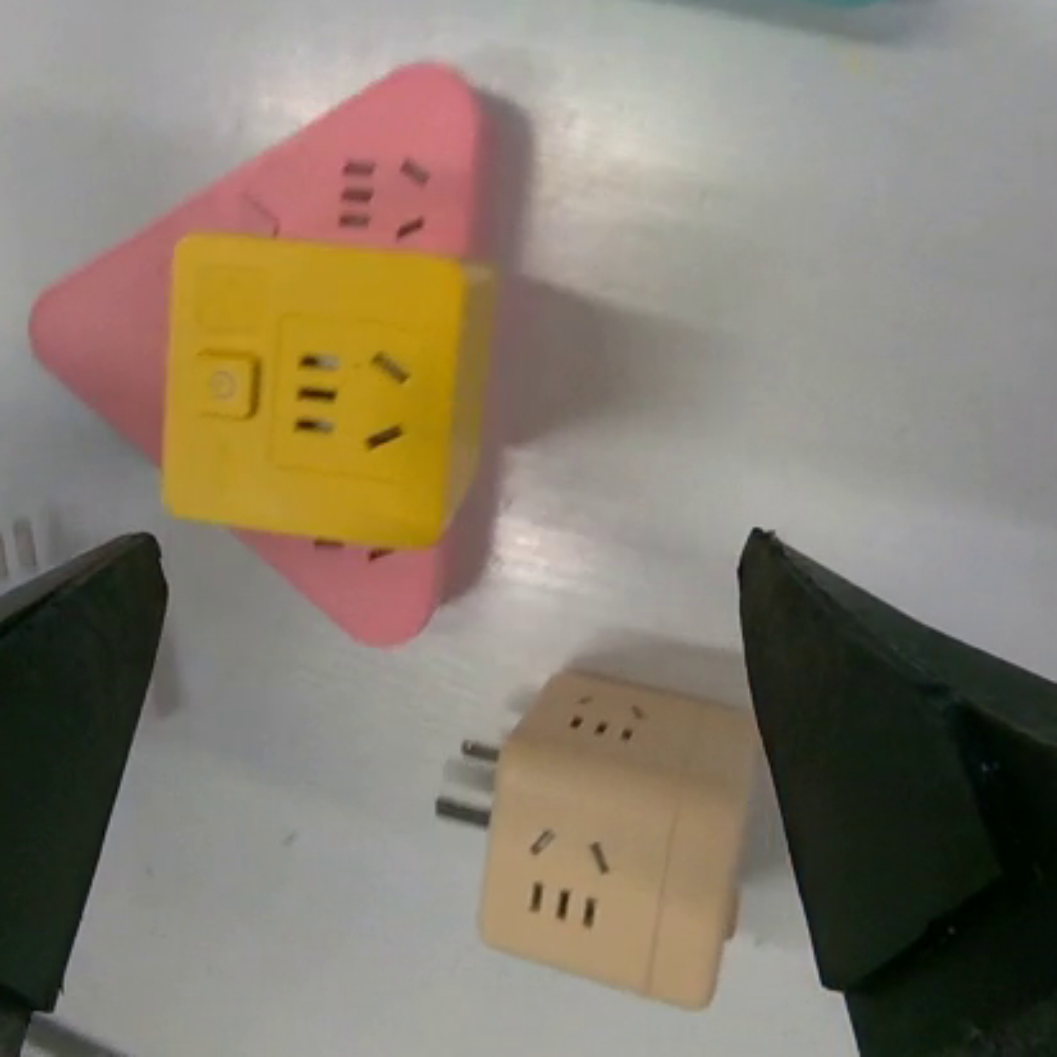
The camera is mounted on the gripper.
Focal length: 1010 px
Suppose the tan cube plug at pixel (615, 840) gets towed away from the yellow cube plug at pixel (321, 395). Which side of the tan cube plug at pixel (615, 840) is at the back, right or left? Left.
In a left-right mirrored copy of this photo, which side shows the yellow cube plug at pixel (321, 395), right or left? Right.
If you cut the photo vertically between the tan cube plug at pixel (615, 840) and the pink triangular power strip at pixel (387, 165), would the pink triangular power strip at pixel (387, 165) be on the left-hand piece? Yes.
